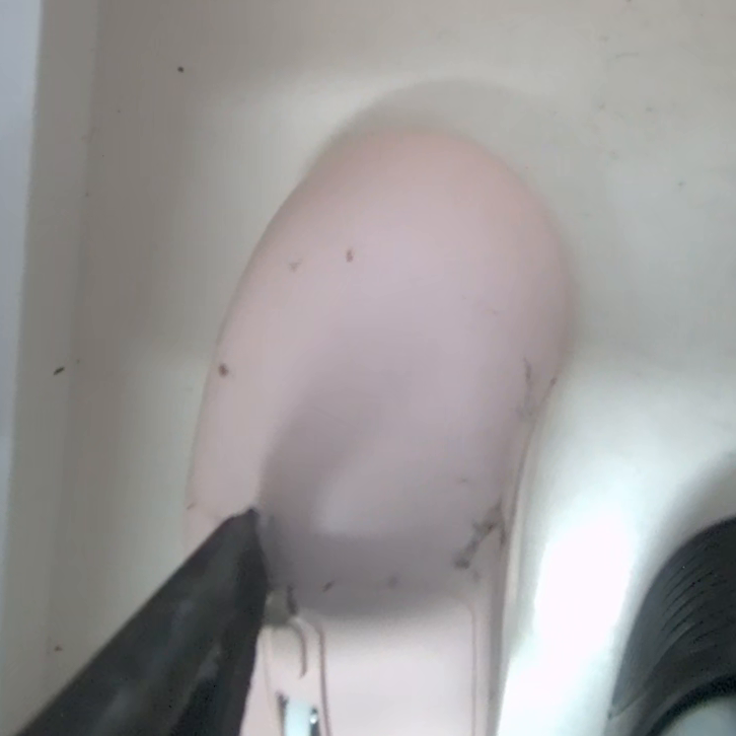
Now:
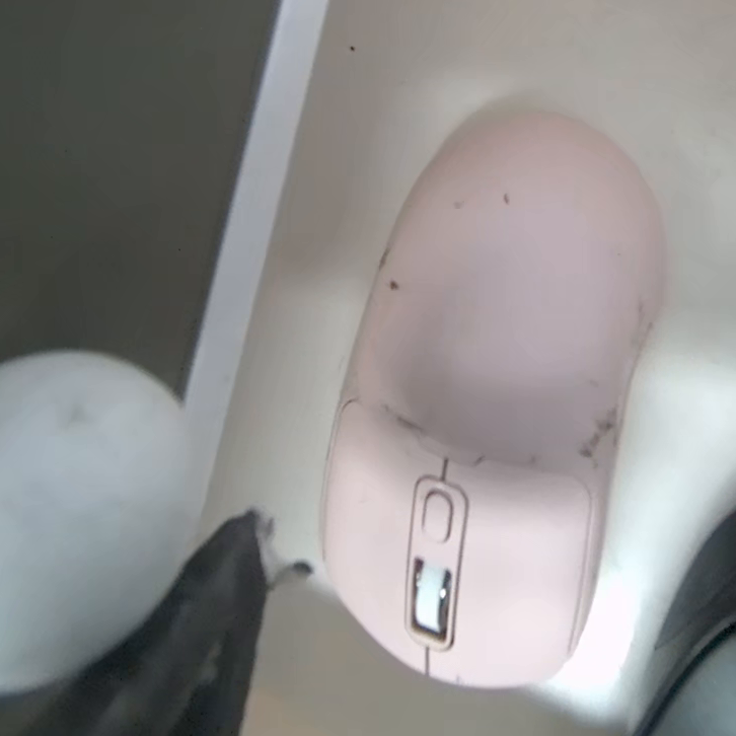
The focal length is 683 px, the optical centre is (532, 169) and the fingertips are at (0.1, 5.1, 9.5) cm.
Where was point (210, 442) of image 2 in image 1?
out of view
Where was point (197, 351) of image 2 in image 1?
out of view
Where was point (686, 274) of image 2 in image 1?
[593, 280]
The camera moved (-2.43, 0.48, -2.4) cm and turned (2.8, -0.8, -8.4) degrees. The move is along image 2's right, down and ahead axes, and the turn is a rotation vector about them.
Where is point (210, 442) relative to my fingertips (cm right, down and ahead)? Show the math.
In image 1: out of view, so can't triangulate
Estimated depth ≈ 10.8 cm
Right of the camera ≈ -5.1 cm
Down from the camera ≈ 4.0 cm
Offset = (right, down, depth) - fingertips = (-5.1, 4.0, 10.8) - (0.1, 5.1, 9.5) = (-5.2, -1.1, 1.3) cm
Would closing now pinch that exact spot? no
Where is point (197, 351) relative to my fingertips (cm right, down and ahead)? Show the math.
In image 1: out of view, so can't triangulate
Estimated depth ≈ 10.2 cm
Right of the camera ≈ -5.0 cm
Down from the camera ≈ 2.5 cm
Offset = (right, down, depth) - fingertips = (-5.0, 2.5, 10.2) - (0.1, 5.1, 9.5) = (-5.1, -2.6, 0.7) cm
Would closing now pinch that exact spot? no
